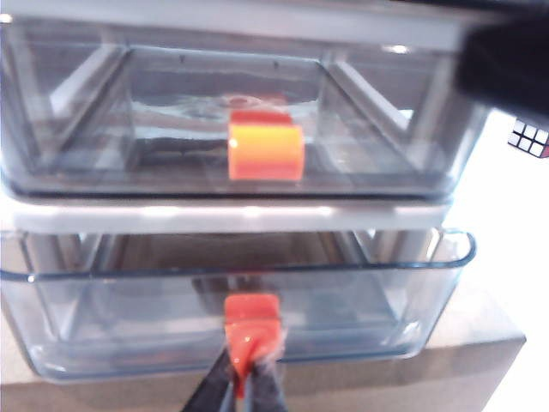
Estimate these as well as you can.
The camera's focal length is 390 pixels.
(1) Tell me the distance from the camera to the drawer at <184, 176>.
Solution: approximately 9.6 cm
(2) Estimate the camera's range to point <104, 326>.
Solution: approximately 11.1 cm
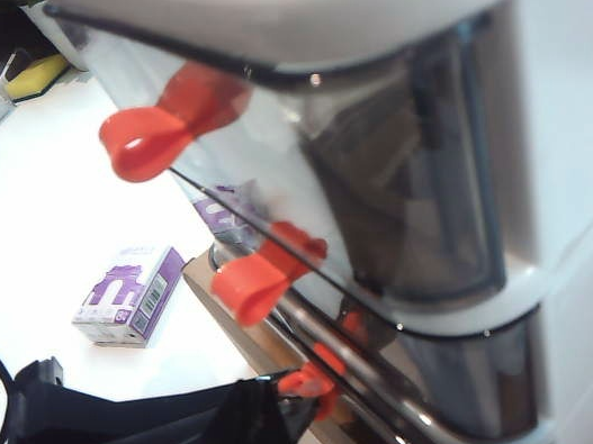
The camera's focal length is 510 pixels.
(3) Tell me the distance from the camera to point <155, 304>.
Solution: approximately 38.2 cm
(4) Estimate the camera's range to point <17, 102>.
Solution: approximately 90.8 cm
